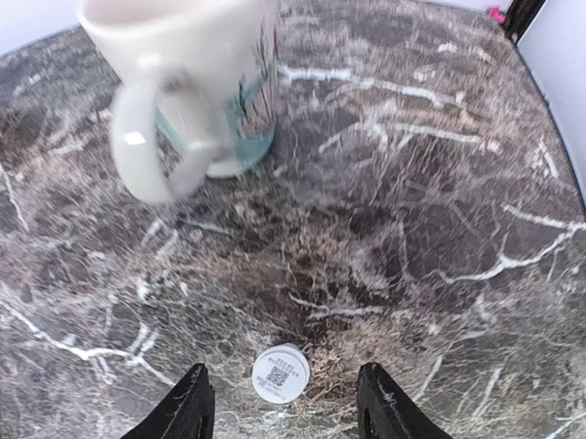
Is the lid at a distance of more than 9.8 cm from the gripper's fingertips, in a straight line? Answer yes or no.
no

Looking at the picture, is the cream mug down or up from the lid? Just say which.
up

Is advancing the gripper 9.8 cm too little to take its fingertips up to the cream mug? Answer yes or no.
no

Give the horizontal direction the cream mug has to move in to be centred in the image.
right

